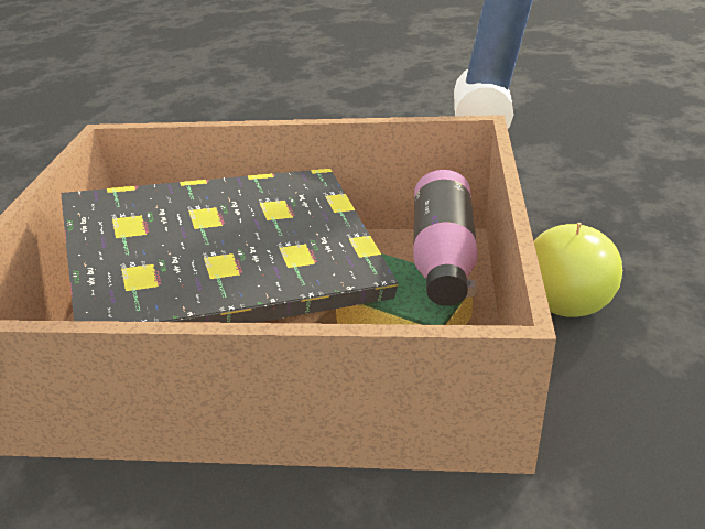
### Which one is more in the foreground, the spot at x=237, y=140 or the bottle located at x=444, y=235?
the bottle located at x=444, y=235

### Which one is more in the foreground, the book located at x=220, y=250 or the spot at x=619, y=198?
the book located at x=220, y=250

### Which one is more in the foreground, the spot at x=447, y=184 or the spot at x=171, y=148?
the spot at x=447, y=184

